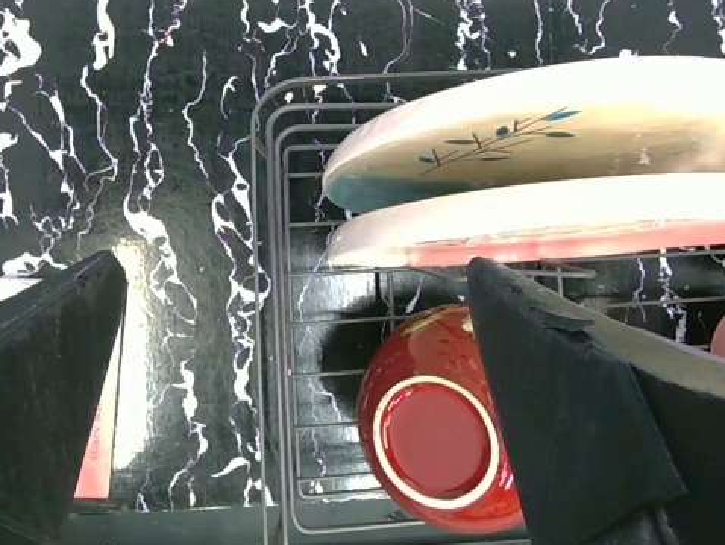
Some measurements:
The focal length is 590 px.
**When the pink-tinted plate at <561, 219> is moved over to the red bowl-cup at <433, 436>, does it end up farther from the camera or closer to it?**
Farther.

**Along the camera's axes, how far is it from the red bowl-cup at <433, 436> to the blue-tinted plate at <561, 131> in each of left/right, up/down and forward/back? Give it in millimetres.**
Right 43 millimeters, up 137 millimeters, back 36 millimeters.

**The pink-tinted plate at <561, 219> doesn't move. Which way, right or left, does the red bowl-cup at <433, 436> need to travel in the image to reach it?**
Right.

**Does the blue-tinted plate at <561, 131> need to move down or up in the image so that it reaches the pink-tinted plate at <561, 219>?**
Down.

